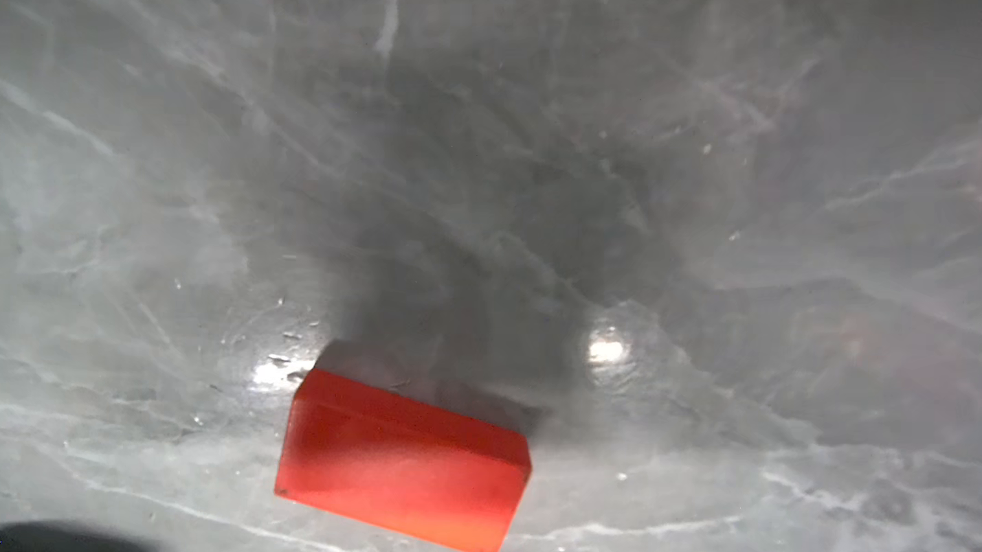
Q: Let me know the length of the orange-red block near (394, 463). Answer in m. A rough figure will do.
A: 0.06 m
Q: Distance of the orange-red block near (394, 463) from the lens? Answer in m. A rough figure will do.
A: 0.11 m
